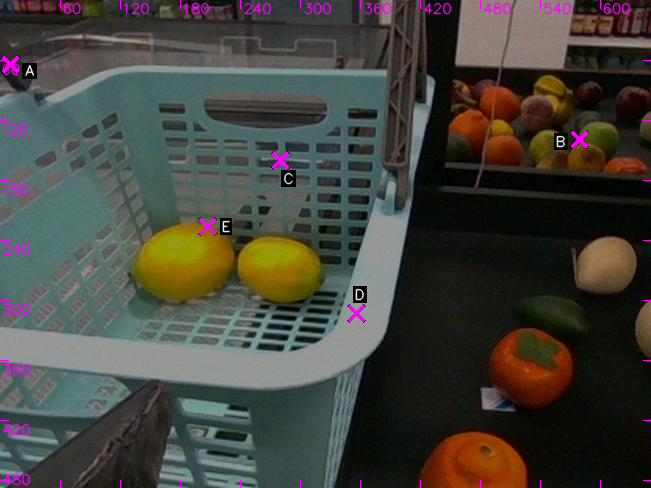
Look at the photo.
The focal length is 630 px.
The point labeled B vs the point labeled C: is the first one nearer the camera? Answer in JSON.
{"estimate": false}
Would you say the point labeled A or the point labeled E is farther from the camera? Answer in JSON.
{"estimate": "point labeled E"}
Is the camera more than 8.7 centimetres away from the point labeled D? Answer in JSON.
{"estimate": true}
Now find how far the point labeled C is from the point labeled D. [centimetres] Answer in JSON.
{"estimate_cm": 35.4}
